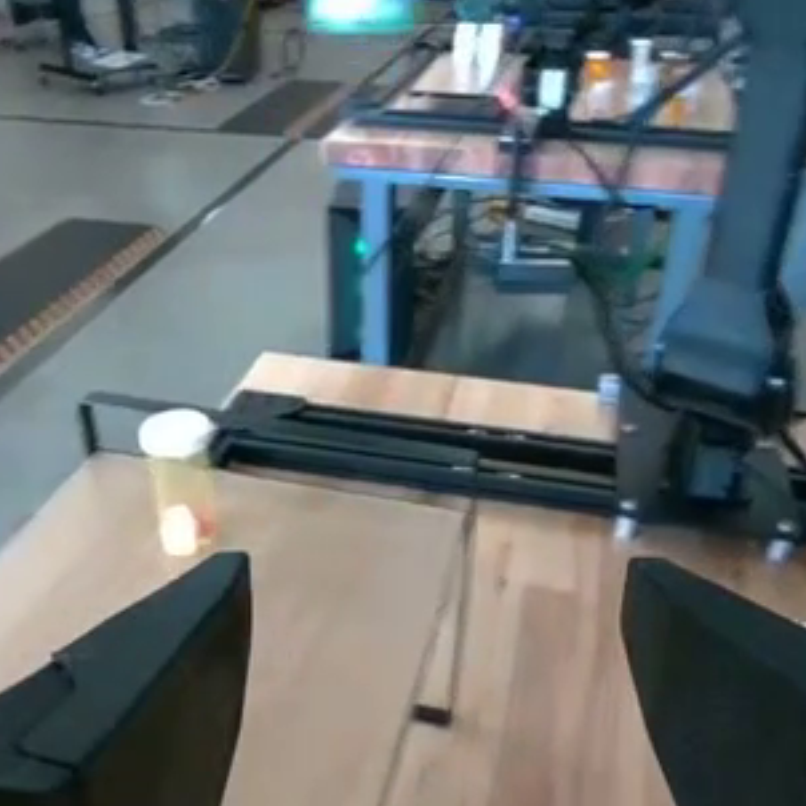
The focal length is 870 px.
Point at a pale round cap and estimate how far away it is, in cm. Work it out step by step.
Pixel: (177, 431)
Edges: (140, 433), (212, 433)
Size in pixels = 212 - 140 = 72 px
Physical size: about 3.0 cm
Distance from the camera = focal length * physical size / size in pixels = 870 * 3.0 / 72 = 36.2 cm
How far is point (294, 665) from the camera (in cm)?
32.9
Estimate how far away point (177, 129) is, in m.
4.859
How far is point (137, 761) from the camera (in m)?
0.066
